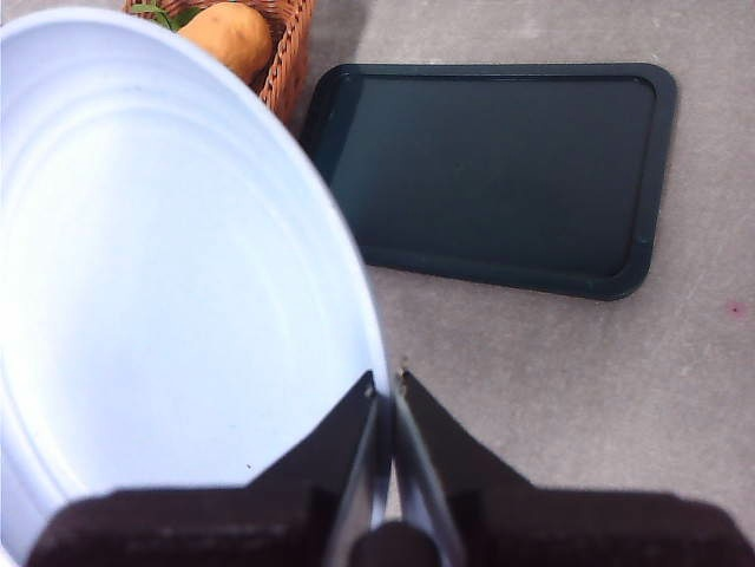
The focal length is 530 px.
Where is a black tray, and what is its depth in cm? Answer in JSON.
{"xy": [493, 174], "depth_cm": 36.9}
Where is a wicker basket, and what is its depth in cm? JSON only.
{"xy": [278, 83], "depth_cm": 37.9}
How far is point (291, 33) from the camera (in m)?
0.39
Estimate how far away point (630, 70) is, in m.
0.35
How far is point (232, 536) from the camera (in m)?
0.05
